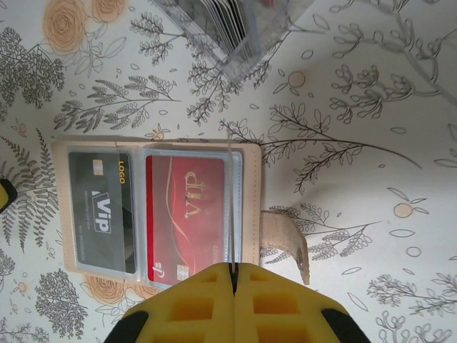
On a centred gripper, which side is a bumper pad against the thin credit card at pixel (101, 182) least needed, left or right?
right
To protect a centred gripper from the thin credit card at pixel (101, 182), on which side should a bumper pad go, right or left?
left
